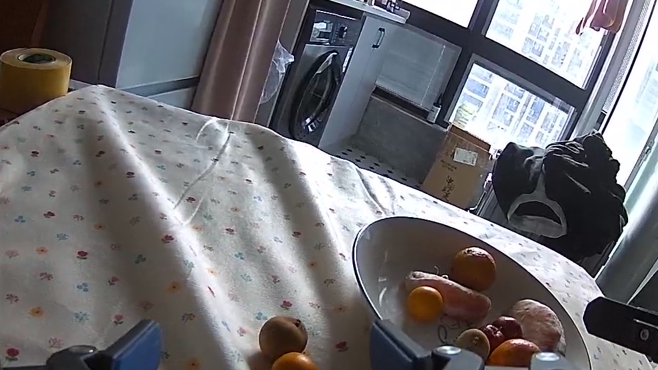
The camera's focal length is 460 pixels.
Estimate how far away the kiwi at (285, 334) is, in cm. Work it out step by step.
Real size ≈ 2.6 cm
Edges: (259, 343), (305, 329)
Size in pixels = √((305 - 259)² + (343 - 329)²) = 48 px
Depth = focal length × real size / size in pixels = 460 × 2.6 / 48 = 24.9 cm
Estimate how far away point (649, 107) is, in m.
1.391
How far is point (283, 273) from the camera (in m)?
0.311
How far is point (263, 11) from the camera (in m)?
1.162
